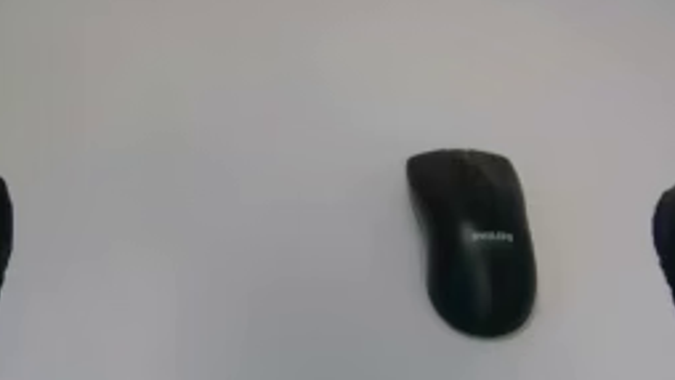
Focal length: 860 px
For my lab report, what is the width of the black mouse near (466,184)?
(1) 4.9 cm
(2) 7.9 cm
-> 1
